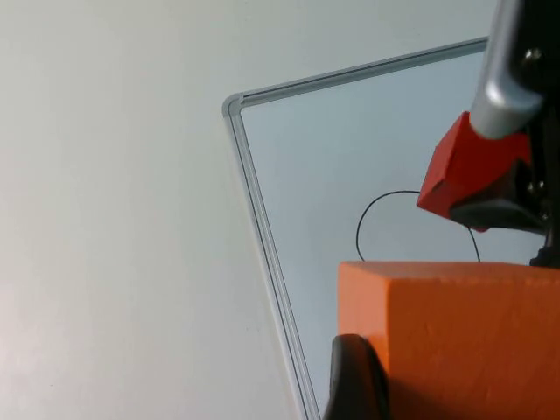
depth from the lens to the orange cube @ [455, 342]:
10 centimeters
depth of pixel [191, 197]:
52 centimeters
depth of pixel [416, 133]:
53 centimeters
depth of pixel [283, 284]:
48 centimeters
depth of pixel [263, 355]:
46 centimeters
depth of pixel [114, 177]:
53 centimeters
